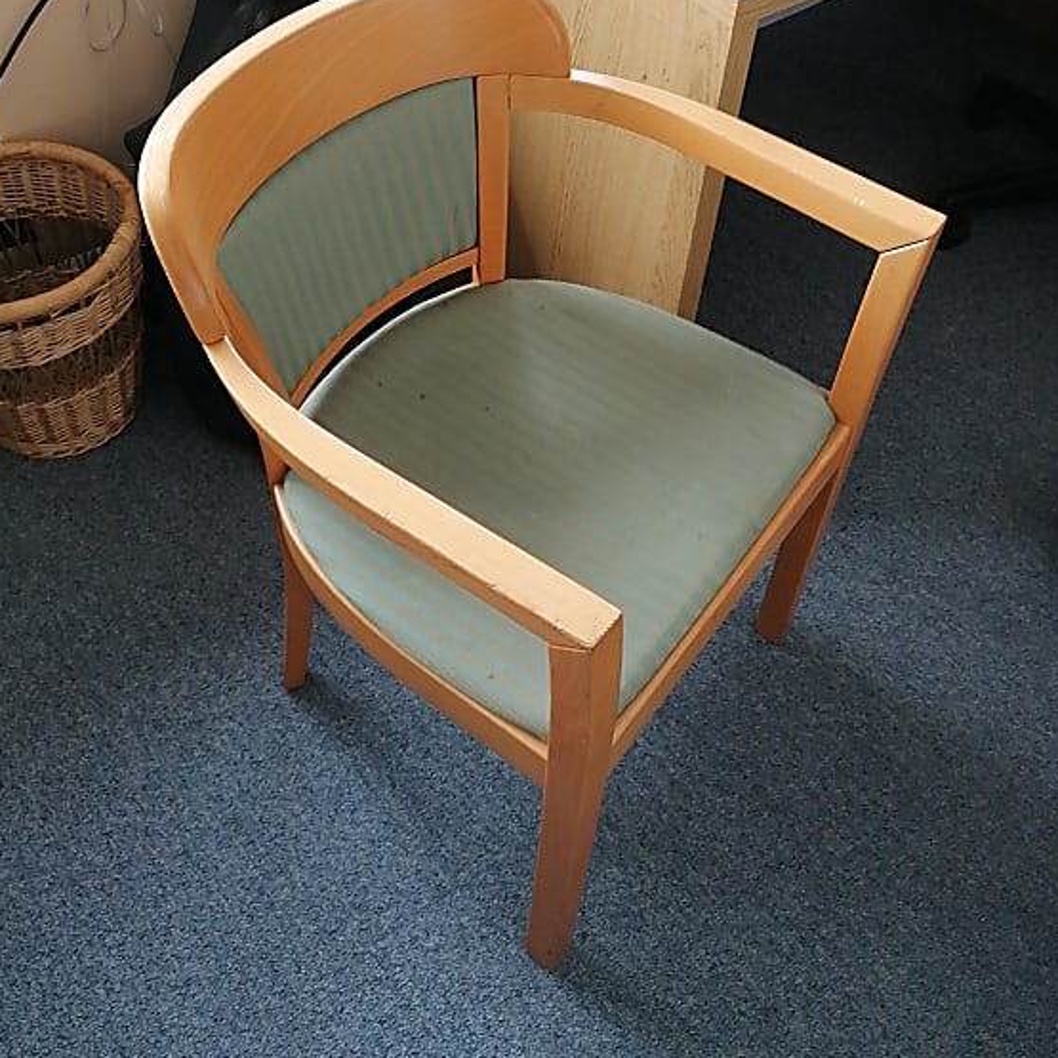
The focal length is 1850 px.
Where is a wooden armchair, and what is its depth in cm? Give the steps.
Position in the image: (498, 386)
Opposite edges: (307, 12), (666, 691)
Apparent size = √((666 − 307)² + (691 − 12)²) = 768 px
Actual size ≈ 65.2 cm
Distance from the camera = focal length × actual size / apparent size = 1850 × 65.2 / 768 = 157.1 cm
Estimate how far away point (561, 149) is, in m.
1.92
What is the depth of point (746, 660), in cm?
193.1
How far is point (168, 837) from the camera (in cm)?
177.0
